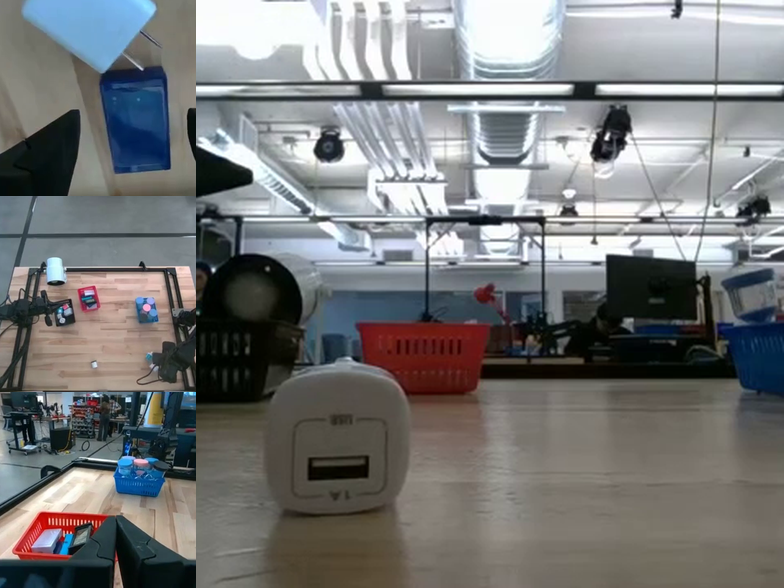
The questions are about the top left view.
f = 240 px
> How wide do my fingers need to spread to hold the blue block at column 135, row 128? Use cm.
3.5 cm.
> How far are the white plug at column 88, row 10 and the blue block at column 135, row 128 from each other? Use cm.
7.0 cm.
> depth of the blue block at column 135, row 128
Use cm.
13.5 cm.
